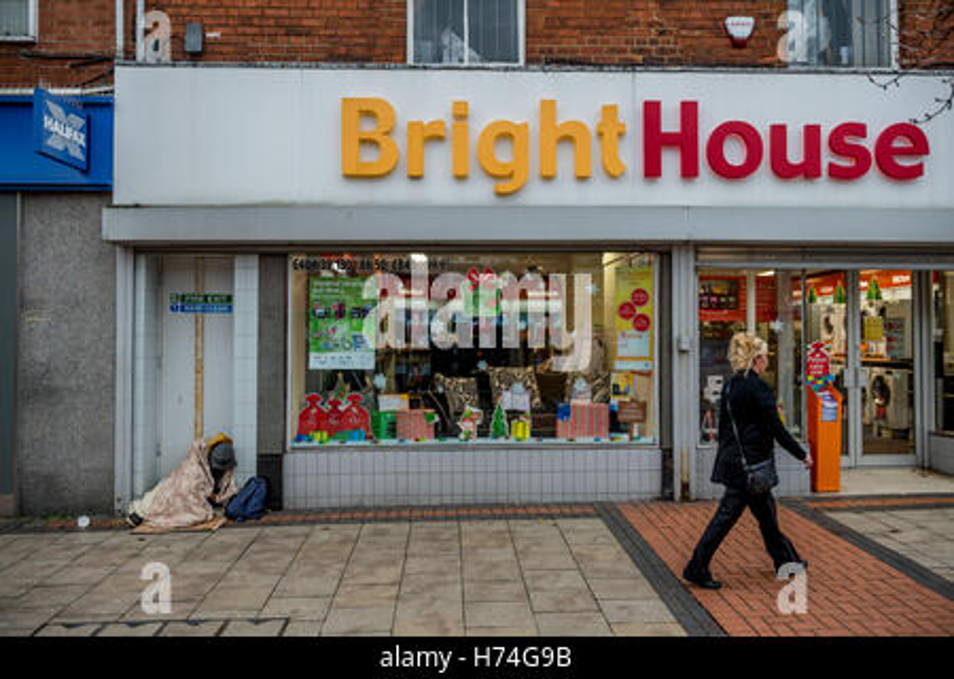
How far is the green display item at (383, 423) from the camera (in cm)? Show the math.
Endpoints: (383, 411), (383, 440)
Actual span ≈ 33.5 cm
Span in the image = 440 − 411 = 29 px
Focal length ≈ 670 px
Distance = focal length × actual span / span in the image = 670 × 33.5 / 29 = 774.0 cm
